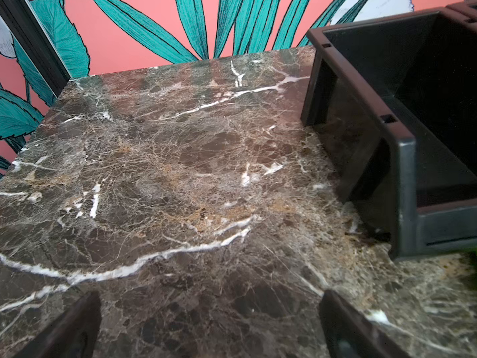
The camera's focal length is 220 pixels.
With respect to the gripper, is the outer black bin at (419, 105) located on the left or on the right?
right
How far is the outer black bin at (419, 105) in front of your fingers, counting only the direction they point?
about 16.3 centimeters
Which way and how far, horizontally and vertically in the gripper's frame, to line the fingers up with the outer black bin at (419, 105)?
21.3 centimeters to the right and 4.5 centimeters up
